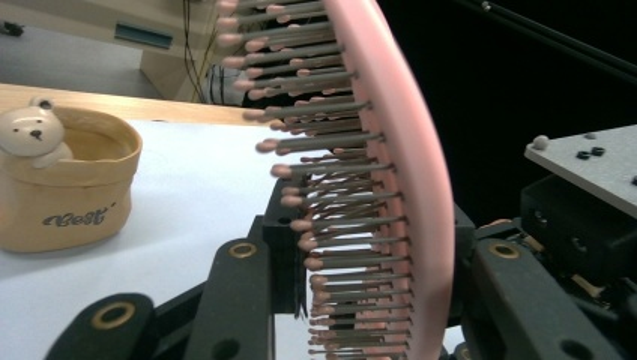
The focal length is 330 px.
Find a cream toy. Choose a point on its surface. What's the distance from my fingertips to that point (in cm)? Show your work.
Where the fingertips would meet: pixel (346, 201), depth ≈ 11.4 cm
Cream toy: pixel (32, 128), depth ≈ 16.6 cm
Forward = object depth - fingertip depth = 16.6 - 11.4 = 5.2 cm
Right of the fingertips ≈ -15.7 cm
Down from the fingertips ≈ -3.4 cm
Distance = √(forward² + right² + down²) = √(5.2² + (-15.7)² + (-3.4)²) = 16.9 cm
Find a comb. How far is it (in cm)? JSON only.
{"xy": [347, 198], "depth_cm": 8.0}
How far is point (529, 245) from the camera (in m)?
0.17
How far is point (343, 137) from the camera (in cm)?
7.5
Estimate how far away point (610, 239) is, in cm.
12.5
